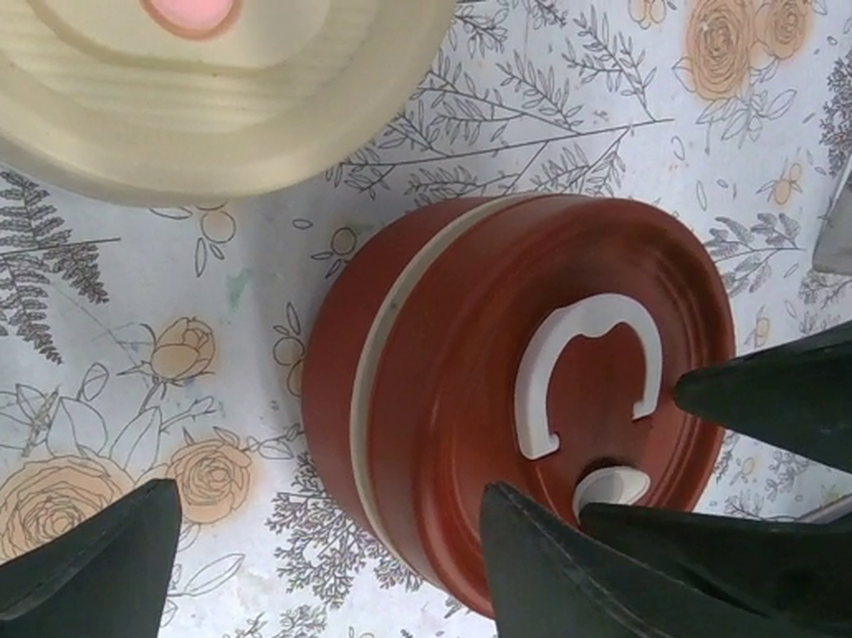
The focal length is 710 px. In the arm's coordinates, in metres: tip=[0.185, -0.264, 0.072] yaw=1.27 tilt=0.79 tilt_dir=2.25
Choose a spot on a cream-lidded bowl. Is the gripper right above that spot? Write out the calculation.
Cream-lidded bowl: at (159, 111)
Spot straight below the gripper: (218, 421)
Error right in the image ≈ -0.031 m
Error up in the image ≈ 0.073 m
Image right, in the arm's axes = (cos(yaw), sin(yaw)) = (cos(1.27), sin(1.27)) = (0.296, 0.955)
Image up, in the arm's axes = (-sin(yaw), cos(yaw)) = (-0.955, 0.296)
Move = error right · image right + error up · image up = -0.031 · (0.296, 0.955) + 0.073 · (-0.955, 0.296) = (-0.079, -0.008) m
Target = tip + move = (0.185, -0.264) + (-0.079, -0.008) = (0.106, -0.272) m
Length of the move = √((-0.079)² + (-0.008)²) = 0.079 m
Lined up (within 0.02 m)? 0.079 ≥ 0.02, so no
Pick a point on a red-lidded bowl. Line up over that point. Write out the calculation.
Red-lidded bowl: at (447, 293)
Spot straight below the gripper: (218, 421)
Error right in the image ≈ 0.035 m
Error up in the image ≈ 0.039 m
Image right, in the arm's axes = (cos(yaw), sin(yaw)) = (cos(1.27), sin(1.27)) = (0.296, 0.955)
Image up, in the arm's axes = (-sin(yaw), cos(yaw)) = (-0.955, 0.296)
Move = error right · image right + error up · image up = 0.035 · (0.296, 0.955) + 0.039 · (-0.955, 0.296) = (-0.027, 0.045) m
Target = tip + move = (0.185, -0.264) + (-0.027, 0.045) = (0.158, -0.219) m
Length of the move = √((-0.027)² + 0.045²) = 0.052 m
Lined up to begin with (within 0.02 m)? 0.052 ≥ 0.02, so no
